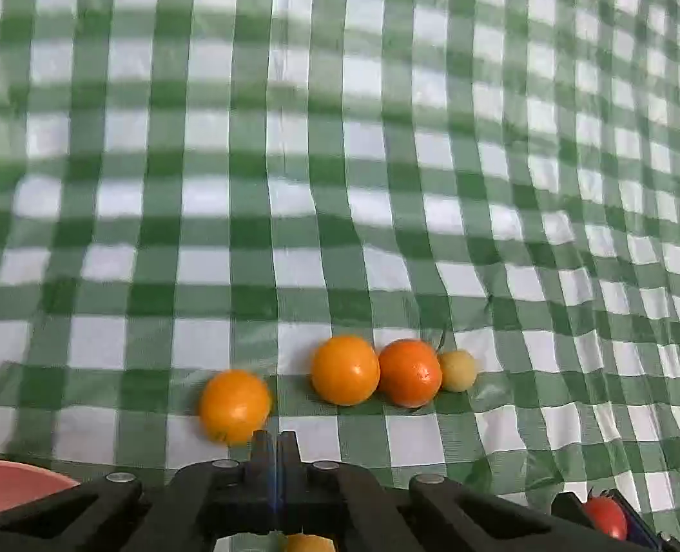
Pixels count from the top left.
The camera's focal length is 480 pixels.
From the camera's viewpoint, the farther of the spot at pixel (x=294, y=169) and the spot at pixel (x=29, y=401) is the spot at pixel (x=294, y=169).
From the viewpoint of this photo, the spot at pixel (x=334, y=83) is 14.3 in away.
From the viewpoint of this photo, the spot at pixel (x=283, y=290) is 11.6 in away.
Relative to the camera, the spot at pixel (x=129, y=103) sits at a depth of 12.6 in.
